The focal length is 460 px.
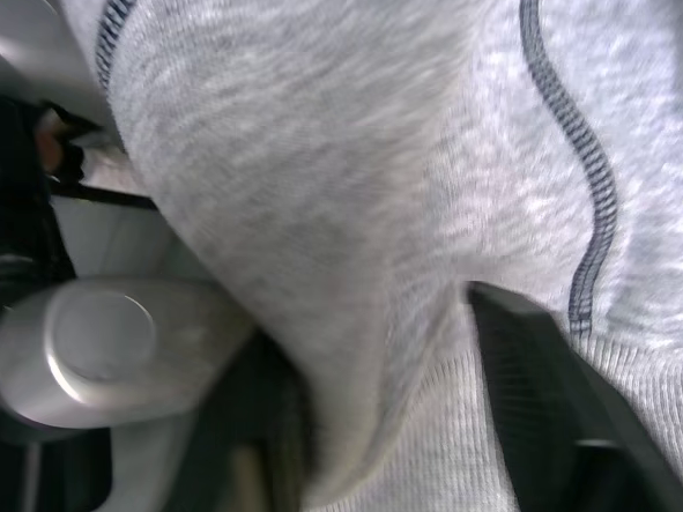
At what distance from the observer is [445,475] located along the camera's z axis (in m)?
0.103

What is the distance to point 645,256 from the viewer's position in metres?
0.105

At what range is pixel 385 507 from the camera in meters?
0.105

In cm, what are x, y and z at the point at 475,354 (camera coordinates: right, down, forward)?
(2.7, 2.0, 9.2)

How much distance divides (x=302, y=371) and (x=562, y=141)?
74mm

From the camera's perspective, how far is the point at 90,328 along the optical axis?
3.98 inches

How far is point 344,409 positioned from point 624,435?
0.130 ft

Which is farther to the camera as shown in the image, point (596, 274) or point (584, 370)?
point (596, 274)

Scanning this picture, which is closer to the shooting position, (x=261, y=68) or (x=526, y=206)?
(x=261, y=68)

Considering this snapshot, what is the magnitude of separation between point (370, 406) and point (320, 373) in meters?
0.013

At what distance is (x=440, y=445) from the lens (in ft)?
0.334

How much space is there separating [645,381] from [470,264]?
2.01 inches

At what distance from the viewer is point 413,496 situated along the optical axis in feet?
0.342

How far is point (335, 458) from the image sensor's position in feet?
0.257

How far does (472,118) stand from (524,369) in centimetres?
4.4

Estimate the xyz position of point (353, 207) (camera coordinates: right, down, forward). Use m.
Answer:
(0.002, -0.007, 0.066)

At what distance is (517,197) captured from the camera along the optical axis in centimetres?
9.0

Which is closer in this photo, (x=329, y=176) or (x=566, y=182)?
(x=329, y=176)

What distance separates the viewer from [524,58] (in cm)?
9.3

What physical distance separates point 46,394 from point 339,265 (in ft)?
0.258

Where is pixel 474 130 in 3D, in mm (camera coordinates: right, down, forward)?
(24, -23, 82)
